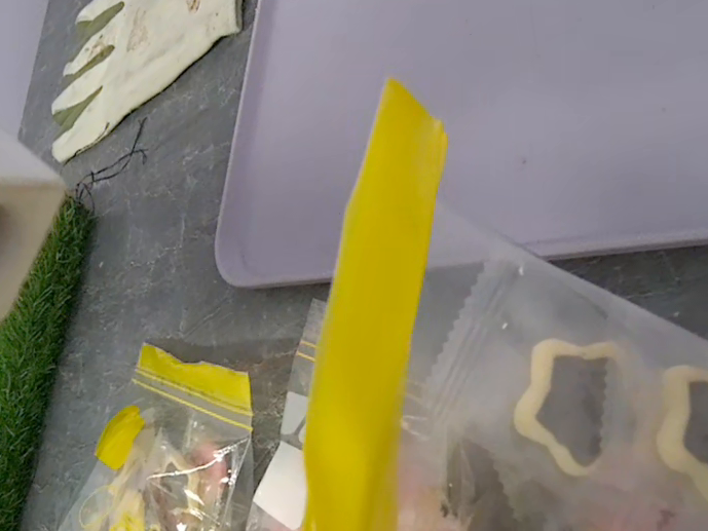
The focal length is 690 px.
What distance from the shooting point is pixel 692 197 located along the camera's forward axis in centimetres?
25.6

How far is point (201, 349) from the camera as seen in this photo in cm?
42.0

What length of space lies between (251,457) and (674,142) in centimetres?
21.8

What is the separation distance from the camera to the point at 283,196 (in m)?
0.405

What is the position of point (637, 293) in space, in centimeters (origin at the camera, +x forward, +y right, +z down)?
(25.9, 10.2, 1.1)

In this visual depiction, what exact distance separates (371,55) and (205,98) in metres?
0.159

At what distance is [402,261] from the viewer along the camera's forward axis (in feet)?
0.299

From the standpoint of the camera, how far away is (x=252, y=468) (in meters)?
0.326

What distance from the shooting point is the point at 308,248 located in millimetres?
377

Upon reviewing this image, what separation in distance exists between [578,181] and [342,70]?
0.166 meters

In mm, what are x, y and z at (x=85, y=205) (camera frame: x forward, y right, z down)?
(580, -225, -43)

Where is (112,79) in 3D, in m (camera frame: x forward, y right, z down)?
(0.590, -0.201, -0.138)

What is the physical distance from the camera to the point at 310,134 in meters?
0.406

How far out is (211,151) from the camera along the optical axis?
47.8cm

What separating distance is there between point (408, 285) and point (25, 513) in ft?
1.716

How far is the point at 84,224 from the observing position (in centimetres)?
56.1
